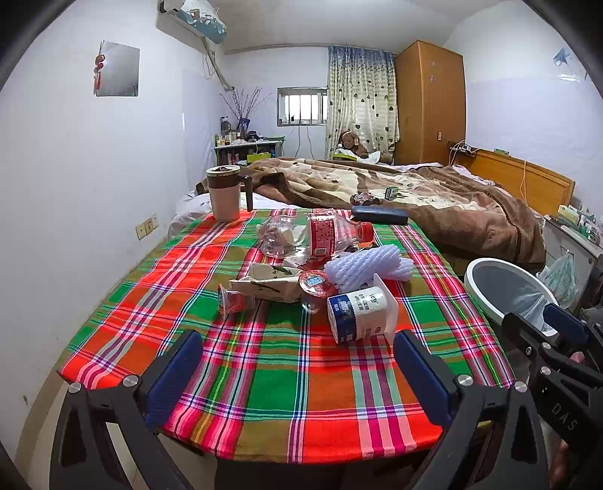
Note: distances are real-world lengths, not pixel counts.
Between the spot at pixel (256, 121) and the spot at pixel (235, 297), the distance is 2.9 m.
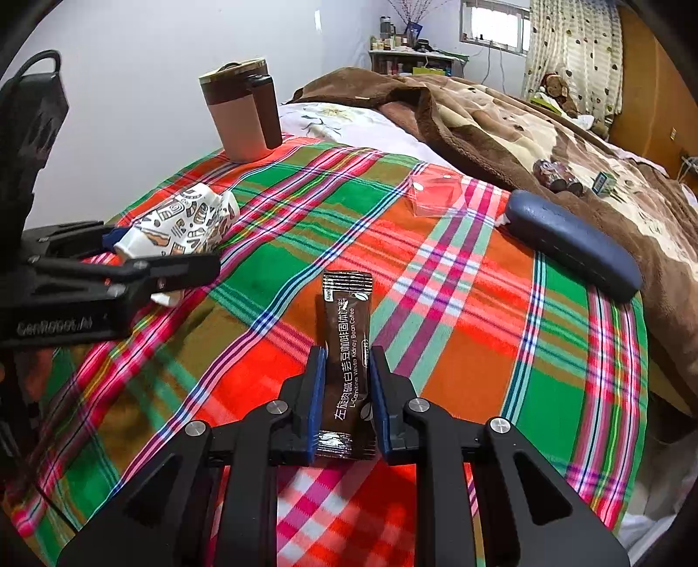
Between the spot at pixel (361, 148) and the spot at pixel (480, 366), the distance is 0.3 m.
